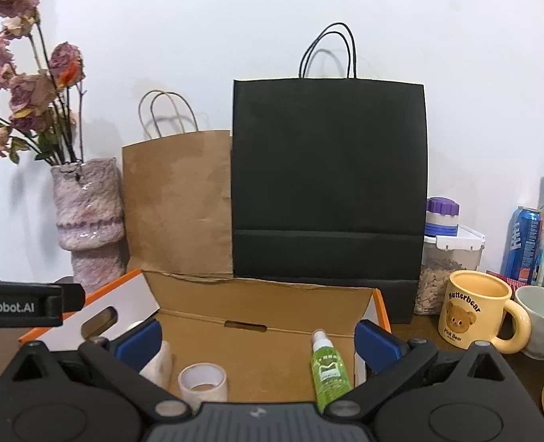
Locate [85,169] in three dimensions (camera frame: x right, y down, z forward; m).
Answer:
(-0.296, -0.090, 0.404)

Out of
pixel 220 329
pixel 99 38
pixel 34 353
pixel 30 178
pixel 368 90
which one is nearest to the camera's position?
pixel 34 353

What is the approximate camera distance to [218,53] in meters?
0.454

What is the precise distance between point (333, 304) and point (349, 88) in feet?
0.886

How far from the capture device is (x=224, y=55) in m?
0.453

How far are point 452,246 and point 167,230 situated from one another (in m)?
0.422

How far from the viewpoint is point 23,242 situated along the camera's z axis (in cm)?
59.1

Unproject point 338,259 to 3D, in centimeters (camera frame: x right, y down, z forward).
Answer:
(8.7, 4.8, 37.7)

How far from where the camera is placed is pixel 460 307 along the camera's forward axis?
30.1 centimetres

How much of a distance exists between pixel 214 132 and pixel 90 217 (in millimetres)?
242

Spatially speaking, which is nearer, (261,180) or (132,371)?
(132,371)

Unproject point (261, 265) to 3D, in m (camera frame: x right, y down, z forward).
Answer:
(-0.014, 0.059, 0.390)

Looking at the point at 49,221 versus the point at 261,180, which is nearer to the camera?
the point at 261,180

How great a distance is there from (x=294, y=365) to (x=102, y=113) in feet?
1.845

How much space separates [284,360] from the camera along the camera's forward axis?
30.6 cm

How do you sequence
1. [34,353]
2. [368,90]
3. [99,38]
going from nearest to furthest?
[34,353] < [368,90] < [99,38]

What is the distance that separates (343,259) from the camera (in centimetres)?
37.7

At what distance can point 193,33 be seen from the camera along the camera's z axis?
45.0 centimetres

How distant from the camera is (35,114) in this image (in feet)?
1.021

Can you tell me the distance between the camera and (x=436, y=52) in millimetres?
404

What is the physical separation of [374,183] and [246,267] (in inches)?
7.88

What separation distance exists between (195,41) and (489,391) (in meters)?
0.579
